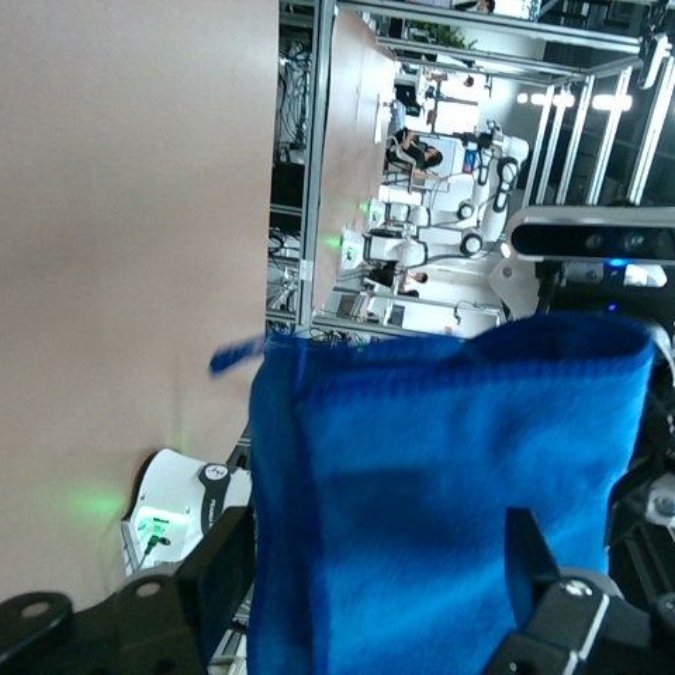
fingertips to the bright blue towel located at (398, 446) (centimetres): 4
